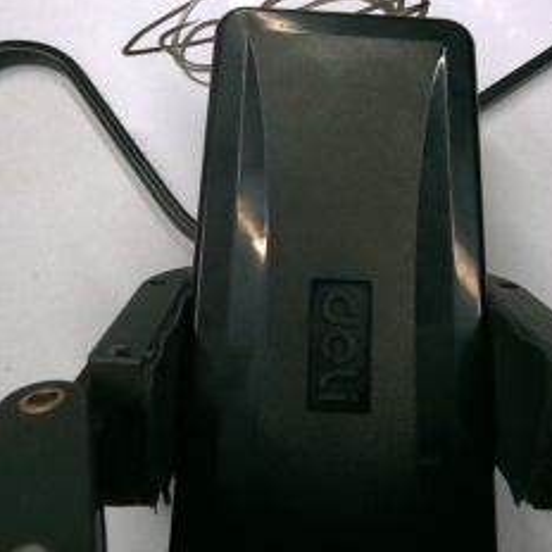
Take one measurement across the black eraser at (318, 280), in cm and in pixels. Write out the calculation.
Physical size ≈ 4.2 cm
Endpoints: (193, 280), (481, 280)
Size in the image = 481 − 193 = 288 px
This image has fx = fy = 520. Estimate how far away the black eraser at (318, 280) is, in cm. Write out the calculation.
Depth = focal length × physical size / size in the image = 520 × 4.2 / 288 = 7.6 cm
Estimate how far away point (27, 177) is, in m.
0.126
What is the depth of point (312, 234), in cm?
7.7
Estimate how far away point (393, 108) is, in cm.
8.2
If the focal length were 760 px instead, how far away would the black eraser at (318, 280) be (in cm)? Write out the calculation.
Depth = focal length × physical size / size in the image = 760 × 4.2 / 288 = 11.1 cm
